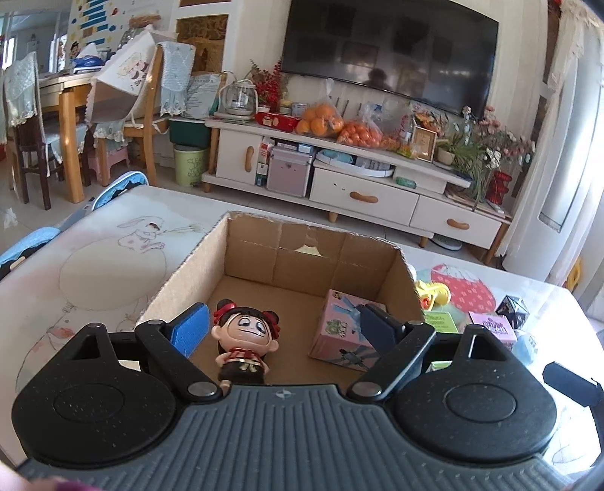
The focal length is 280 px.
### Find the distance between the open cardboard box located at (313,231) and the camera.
Somewhere near 299 mm.

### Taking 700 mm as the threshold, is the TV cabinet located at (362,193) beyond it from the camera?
yes

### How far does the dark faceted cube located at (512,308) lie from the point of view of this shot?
Approximately 276 mm.

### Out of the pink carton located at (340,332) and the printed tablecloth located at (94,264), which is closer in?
the pink carton

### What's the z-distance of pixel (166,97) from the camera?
The camera is 1176 mm from pixel (166,97).

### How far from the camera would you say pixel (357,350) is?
Its depth is about 236 mm.

